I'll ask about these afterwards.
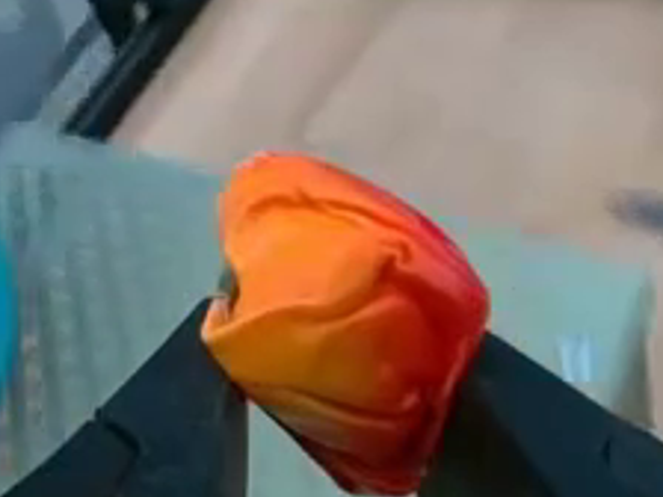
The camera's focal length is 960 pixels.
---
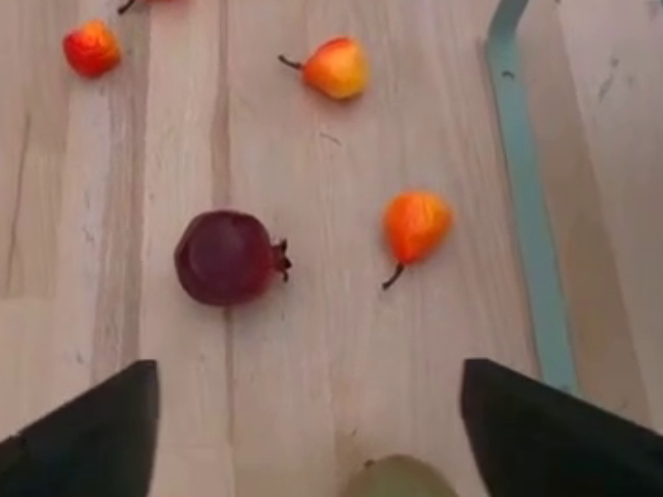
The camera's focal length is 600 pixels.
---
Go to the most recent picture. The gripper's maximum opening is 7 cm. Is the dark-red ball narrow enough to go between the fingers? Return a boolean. true
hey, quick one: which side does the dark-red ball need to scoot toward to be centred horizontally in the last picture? right
